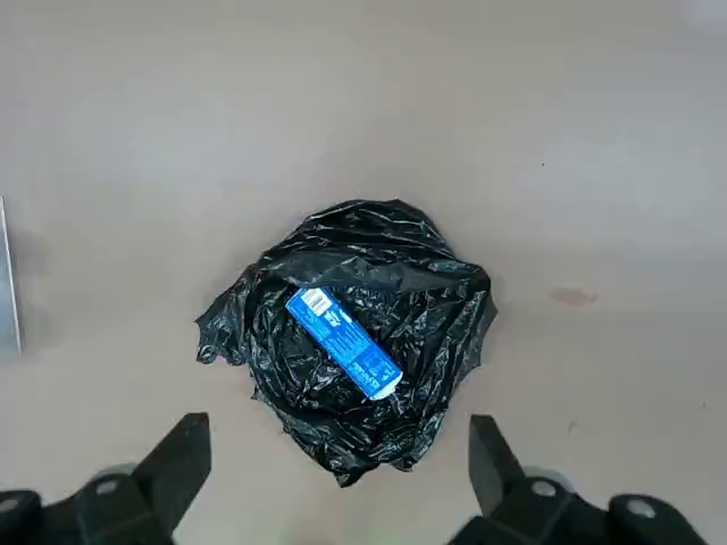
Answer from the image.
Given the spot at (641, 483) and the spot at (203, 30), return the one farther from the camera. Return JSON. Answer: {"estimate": "spot at (641, 483)"}
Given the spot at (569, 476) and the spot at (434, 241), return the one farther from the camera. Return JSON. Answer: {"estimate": "spot at (569, 476)"}
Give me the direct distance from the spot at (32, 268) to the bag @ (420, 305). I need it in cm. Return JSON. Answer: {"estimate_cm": 55.7}
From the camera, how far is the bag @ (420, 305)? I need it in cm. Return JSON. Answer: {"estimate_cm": 62.9}
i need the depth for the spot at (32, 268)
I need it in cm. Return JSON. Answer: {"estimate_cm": 62.3}
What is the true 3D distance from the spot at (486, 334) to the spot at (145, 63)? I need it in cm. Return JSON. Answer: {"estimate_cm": 59.8}
